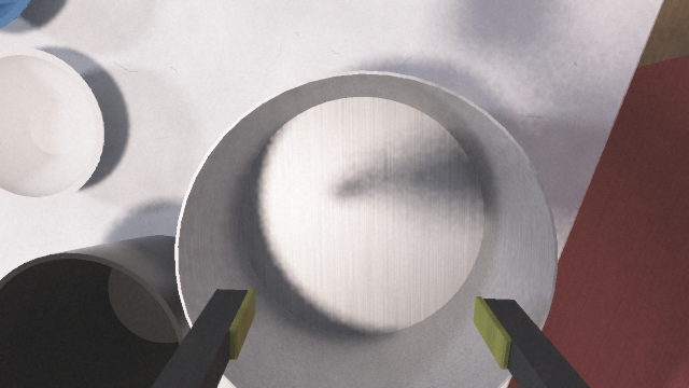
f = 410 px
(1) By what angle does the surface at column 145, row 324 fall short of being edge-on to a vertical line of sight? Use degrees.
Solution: 90
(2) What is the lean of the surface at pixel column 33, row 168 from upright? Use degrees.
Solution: 53
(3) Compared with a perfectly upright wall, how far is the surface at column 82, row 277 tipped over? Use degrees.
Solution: 9
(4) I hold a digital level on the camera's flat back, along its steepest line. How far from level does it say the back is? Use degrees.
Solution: 8
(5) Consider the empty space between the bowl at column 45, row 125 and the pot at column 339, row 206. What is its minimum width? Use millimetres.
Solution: 80
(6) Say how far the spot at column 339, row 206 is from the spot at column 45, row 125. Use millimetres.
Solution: 192
